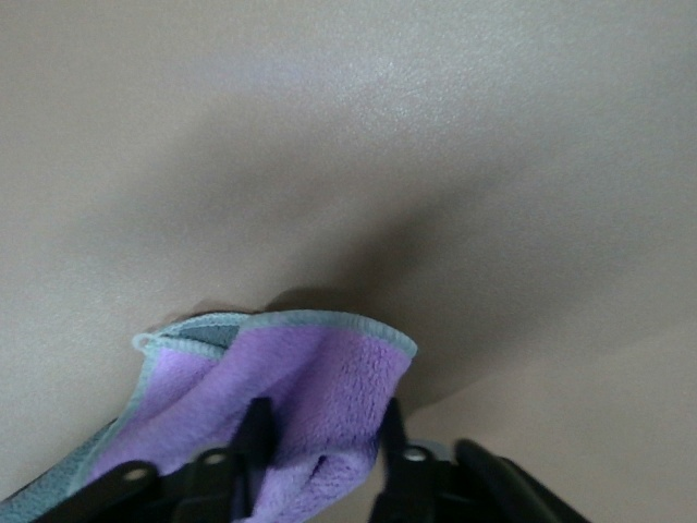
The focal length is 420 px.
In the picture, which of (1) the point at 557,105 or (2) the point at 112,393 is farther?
(2) the point at 112,393

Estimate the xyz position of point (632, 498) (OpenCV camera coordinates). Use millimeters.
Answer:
(119, 99, 177)

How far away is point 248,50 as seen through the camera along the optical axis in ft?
0.443

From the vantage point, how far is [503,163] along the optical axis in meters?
0.141

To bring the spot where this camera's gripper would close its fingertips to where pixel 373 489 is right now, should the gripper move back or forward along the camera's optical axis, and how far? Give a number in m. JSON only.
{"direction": "forward", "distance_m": 0.020}

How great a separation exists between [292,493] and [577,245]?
129 mm

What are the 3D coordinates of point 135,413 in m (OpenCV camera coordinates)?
(-0.085, 0.059, 0.164)

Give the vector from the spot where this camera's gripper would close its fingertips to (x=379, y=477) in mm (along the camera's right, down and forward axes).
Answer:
(23, 32, 16)

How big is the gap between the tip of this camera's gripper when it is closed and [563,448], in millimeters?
100

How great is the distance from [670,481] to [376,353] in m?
0.141

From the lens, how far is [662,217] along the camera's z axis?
0.470ft

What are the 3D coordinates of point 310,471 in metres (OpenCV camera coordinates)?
(-0.013, 0.069, 0.138)

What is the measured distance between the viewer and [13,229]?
157 millimetres

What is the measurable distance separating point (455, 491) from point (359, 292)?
0.074 meters

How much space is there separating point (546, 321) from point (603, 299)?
22 millimetres

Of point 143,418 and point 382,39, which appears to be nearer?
point 382,39

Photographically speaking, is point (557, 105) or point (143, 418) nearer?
point (557, 105)

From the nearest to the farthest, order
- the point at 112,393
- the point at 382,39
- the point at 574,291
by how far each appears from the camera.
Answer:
the point at 382,39 < the point at 574,291 < the point at 112,393

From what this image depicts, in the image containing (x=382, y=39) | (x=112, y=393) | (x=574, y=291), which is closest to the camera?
(x=382, y=39)

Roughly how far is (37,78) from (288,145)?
0.286 ft

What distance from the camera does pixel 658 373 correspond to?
16.0 centimetres

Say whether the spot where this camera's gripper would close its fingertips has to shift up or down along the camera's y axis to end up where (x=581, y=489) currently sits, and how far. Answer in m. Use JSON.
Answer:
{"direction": "down", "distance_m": 0.036}

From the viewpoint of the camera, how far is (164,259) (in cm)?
15.7

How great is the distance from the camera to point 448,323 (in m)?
0.159

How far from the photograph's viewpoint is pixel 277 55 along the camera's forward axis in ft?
0.443

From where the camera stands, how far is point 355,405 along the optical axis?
0.441 feet

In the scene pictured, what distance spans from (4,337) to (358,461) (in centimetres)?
15.2
